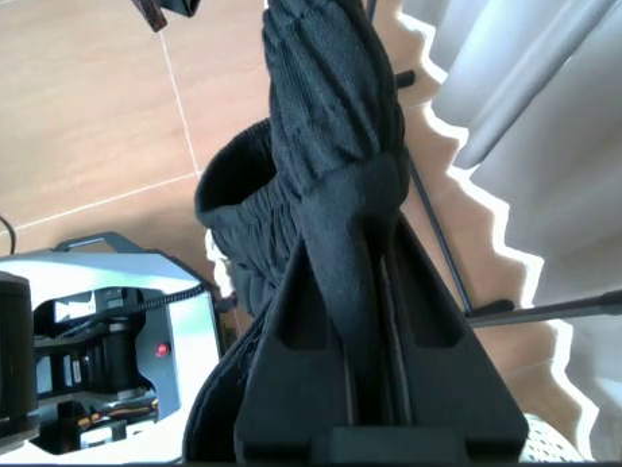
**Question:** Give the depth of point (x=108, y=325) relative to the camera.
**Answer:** Roughly 103.3 centimeters.

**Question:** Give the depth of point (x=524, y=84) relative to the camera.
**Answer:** Roughly 90.5 centimeters.

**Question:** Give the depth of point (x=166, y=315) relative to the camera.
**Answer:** Roughly 100.5 centimeters.

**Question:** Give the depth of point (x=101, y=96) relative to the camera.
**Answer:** Roughly 140.5 centimeters.

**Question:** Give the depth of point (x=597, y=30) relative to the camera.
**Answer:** Roughly 71.0 centimeters.

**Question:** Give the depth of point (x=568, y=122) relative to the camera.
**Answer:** Roughly 85.9 centimeters.

